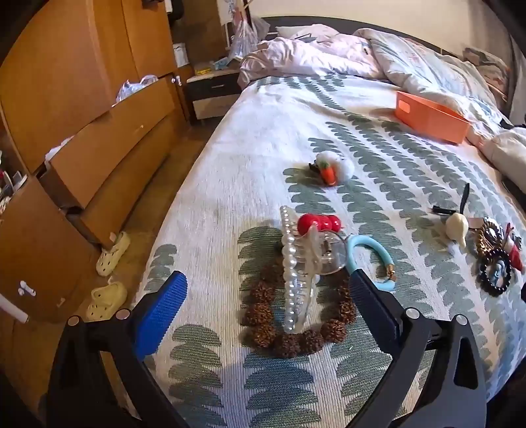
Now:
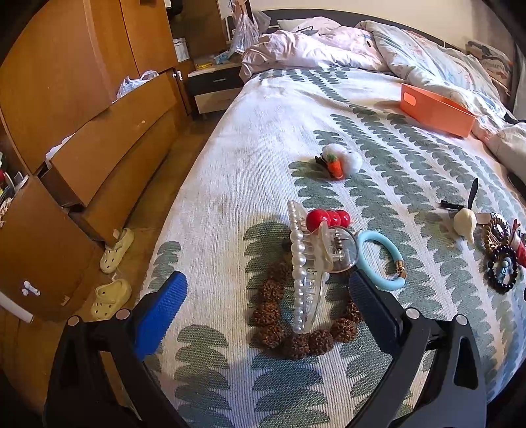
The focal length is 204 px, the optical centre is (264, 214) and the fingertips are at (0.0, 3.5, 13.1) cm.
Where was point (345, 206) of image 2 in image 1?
[337, 212]
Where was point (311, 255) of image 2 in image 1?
[302, 258]
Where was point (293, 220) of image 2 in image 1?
[285, 224]
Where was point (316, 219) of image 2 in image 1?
[306, 223]
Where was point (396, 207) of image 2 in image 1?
[388, 213]
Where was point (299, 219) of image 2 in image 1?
[291, 223]
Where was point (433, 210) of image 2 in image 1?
[425, 215]
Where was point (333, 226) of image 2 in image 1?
[323, 230]
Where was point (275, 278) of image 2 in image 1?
[267, 280]
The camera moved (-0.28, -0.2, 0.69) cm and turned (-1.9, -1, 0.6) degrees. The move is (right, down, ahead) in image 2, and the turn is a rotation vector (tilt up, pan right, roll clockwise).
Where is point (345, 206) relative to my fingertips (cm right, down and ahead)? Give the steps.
Same point in image 1: (337, 212)
Lens distortion: small
With the camera's turn undone = (337, 212) rotated by (1.9, 1, -0.6) degrees = (341, 204)
Parallax in x = 341 - 345 = -4 px, too small to triangulate
Depth ≈ 20.7 cm
Right of the camera ≈ 8.8 cm
Down from the camera ≈ -0.9 cm
Offset = (right, down, depth) - fingertips = (8.8, -0.9, 20.7) - (0.0, 3.5, 13.1) = (8.8, -4.4, 7.6) cm
Would the fingertips close on that exact spot? no
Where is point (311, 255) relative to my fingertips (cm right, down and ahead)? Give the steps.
Same point in image 1: (302, 258)
Lens distortion: small
With the camera's turn undone = (302, 258) rotated by (1.9, 1, -0.6) degrees = (306, 251)
Parallax in x = 306 - 311 = -5 px, too small to triangulate
Depth ≈ 13.4 cm
Right of the camera ≈ 3.2 cm
Down from the camera ≈ 2.8 cm
Offset = (right, down, depth) - fingertips = (3.2, 2.8, 13.4) - (0.0, 3.5, 13.1) = (3.2, -0.7, 0.3) cm
Would the fingertips close on that exact spot? maybe
